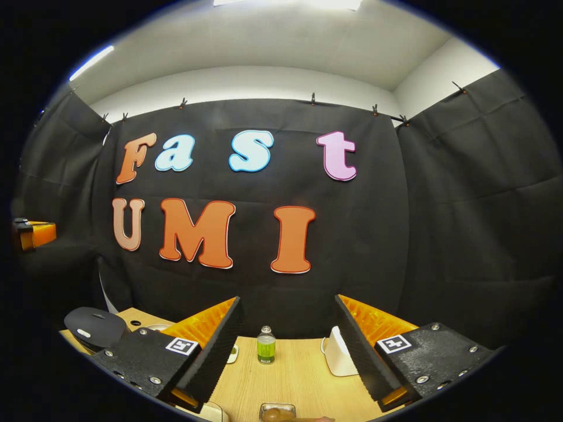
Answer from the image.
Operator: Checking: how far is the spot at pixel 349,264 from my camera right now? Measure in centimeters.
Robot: 74.7
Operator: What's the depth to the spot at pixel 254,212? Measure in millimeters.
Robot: 770
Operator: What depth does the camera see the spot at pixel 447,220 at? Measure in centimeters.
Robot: 58.0
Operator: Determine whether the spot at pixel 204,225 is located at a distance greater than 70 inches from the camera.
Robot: no
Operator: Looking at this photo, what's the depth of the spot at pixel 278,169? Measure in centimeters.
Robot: 81.3
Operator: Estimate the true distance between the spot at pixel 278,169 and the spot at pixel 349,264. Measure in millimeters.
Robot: 565
